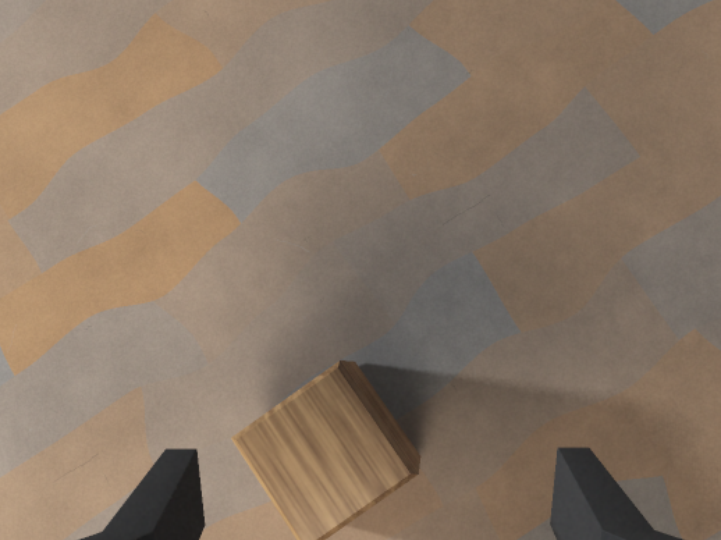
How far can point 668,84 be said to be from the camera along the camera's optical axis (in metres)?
0.198

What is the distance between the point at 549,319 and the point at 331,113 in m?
0.097

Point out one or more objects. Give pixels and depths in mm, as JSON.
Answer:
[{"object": "cube", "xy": [327, 453], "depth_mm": 157}]

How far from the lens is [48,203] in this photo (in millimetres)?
216

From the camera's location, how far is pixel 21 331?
210 mm

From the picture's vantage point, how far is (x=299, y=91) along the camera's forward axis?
0.694ft

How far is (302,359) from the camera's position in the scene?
197 millimetres

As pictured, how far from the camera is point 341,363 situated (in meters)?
0.162

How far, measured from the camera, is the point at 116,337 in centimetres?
20.6

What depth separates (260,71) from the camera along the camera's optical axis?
21.4 centimetres

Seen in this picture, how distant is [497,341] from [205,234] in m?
0.101

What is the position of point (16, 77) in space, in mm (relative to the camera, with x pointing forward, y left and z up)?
(225, 120, 67)

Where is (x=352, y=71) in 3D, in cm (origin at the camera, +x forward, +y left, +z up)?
(21.1, 0.2, 6.5)
